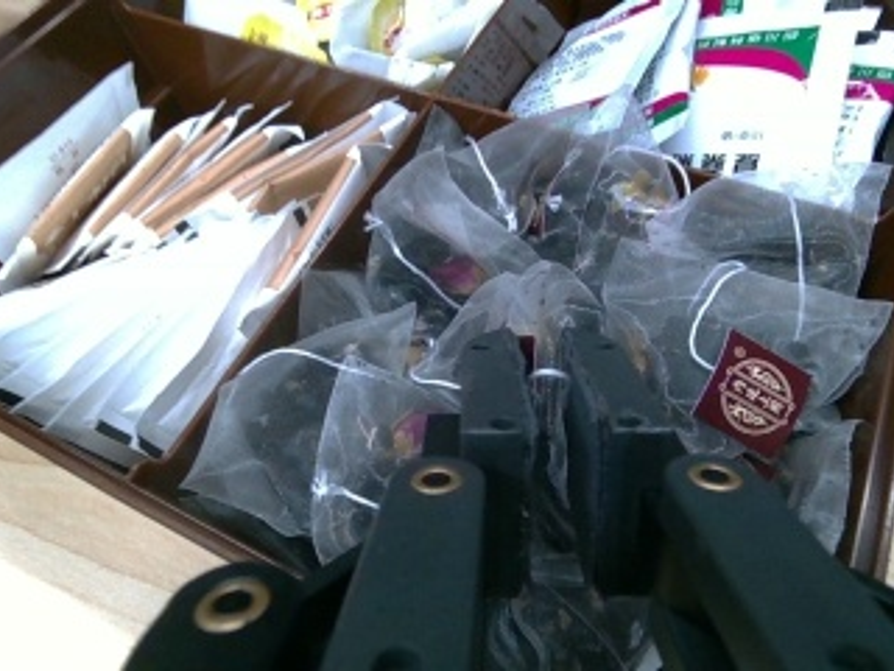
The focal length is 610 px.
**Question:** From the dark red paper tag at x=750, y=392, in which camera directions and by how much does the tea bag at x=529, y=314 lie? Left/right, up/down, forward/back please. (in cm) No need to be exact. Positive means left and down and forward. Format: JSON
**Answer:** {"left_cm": 5, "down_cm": -2, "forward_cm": -1}

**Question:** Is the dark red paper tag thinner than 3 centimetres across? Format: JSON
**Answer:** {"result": true}

